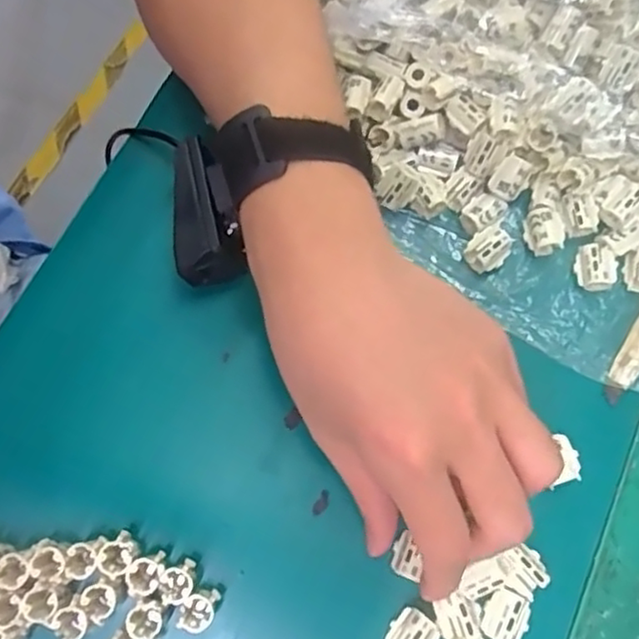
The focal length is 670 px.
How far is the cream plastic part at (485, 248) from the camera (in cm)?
34.4
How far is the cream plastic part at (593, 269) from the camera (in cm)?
34.2
